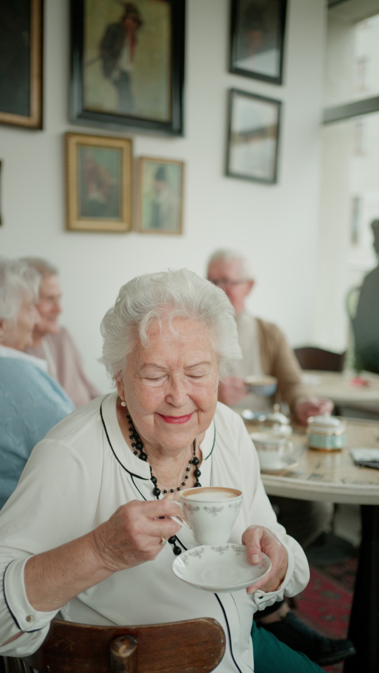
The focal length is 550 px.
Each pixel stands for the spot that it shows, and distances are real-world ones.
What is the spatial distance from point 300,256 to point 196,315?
3590 millimetres

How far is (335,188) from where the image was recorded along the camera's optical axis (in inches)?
188

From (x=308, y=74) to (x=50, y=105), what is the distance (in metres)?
2.32

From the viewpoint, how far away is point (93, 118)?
3227 millimetres

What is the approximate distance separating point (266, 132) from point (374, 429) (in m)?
2.73

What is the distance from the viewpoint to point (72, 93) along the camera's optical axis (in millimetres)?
3109

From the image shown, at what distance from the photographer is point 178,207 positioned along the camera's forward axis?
376 centimetres

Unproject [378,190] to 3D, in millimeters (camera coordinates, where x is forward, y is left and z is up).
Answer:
(4430, -1526, 1177)

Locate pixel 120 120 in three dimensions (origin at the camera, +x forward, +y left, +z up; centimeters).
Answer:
(334, 42, 132)

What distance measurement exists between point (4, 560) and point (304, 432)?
1489mm

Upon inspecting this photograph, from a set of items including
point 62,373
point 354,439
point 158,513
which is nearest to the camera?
point 158,513

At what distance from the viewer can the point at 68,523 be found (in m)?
1.11

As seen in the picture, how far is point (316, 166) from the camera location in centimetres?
462

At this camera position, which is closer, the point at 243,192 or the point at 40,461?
the point at 40,461

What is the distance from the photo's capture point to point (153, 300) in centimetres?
119

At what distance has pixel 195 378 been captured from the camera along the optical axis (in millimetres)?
1193

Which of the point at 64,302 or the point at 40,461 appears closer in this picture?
the point at 40,461

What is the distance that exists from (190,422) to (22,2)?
2697mm

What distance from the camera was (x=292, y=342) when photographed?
183 inches

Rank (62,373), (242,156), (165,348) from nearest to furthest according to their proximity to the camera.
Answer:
(165,348), (62,373), (242,156)

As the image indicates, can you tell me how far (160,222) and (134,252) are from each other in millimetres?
280

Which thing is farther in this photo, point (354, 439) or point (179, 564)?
point (354, 439)

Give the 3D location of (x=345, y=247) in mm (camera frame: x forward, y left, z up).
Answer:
(4758, -1349, 772)
